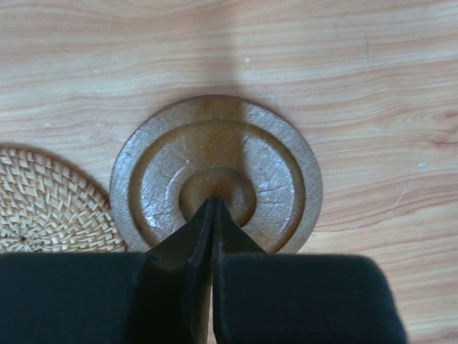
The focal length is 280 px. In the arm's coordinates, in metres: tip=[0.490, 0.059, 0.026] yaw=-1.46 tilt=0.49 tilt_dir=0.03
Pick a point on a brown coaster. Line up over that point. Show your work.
Brown coaster: pixel (223, 147)
Going straight down, the gripper lands at: (214, 201)
Gap right in the picture ≈ 0.005 m
Gap up in the picture ≈ 0.034 m
Picture right, in the arm's axes = (cos(yaw), sin(yaw)) = (cos(-1.46), sin(-1.46)) = (0.111, -0.994)
Picture up, in the arm's axes = (-sin(yaw), cos(yaw)) = (0.994, 0.111)
Move = gap right × picture right + gap up × picture up = 0.005 × (0.111, -0.994) + 0.034 × (0.994, 0.111) = (0.034, -0.001) m
New position = tip + move = (0.490, 0.059) + (0.034, -0.001) = (0.524, 0.058) m
Length of the move = √(0.034² + (-0.001)²) = 0.034 m
Lined up before moving (within 0.02 m)? 0.034 ≥ 0.02, so no
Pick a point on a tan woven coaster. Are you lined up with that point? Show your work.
Tan woven coaster: pixel (53, 211)
Going straight down, the gripper lands at: (214, 201)
Gap right in the picture ≈ -0.087 m
Gap up in the picture ≈ -0.001 m
Picture right, in the arm's axes = (cos(yaw), sin(yaw)) = (cos(-1.46), sin(-1.46)) = (0.111, -0.994)
Picture up, in the arm's axes = (-sin(yaw), cos(yaw)) = (0.994, 0.111)
Move = gap right × picture right + gap up × picture up = -0.087 × (0.111, -0.994) + (-0.001) × (0.994, 0.111) = (-0.011, 0.086) m
New position = tip + move = (0.490, 0.059) + (-0.011, 0.086) = (0.479, 0.145) m
Length of the move = √((-0.011)² + 0.086²) = 0.087 m
Lined up (within 0.02 m)? 0.087 ≥ 0.02, so no
